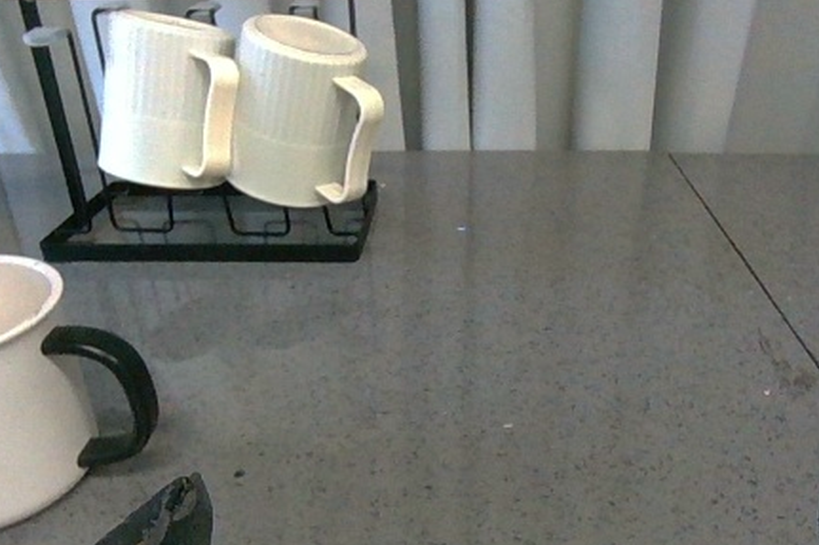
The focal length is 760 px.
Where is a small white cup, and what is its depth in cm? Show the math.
Pixel: (171, 73)
Endpoints: (161, 186), (176, 17)
Span in the image = sqrt((176 - 161)^2 + (186 - 17)^2) = 170 px
Physical span: about 10.2 cm
Depth = focal length * physical span / span in the image = 760 * 10.2 / 170 = 45.6 cm
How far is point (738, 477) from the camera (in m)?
0.33
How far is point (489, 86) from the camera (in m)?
0.72
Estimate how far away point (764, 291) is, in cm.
48.7
